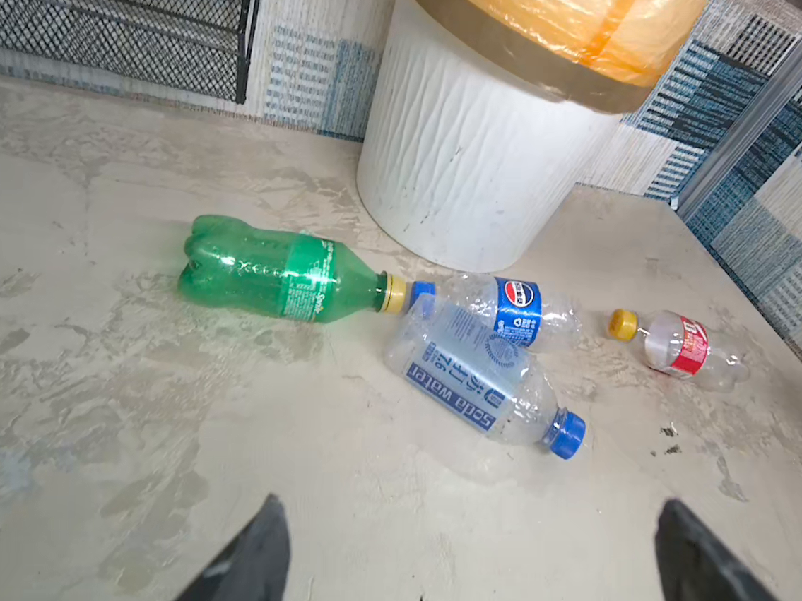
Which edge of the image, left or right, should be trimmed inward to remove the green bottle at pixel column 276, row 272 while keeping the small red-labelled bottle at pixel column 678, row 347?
left
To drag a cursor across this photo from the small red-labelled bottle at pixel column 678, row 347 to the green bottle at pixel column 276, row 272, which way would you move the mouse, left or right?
left
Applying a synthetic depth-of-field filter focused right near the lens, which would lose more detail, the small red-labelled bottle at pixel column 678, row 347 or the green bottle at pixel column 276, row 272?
the small red-labelled bottle
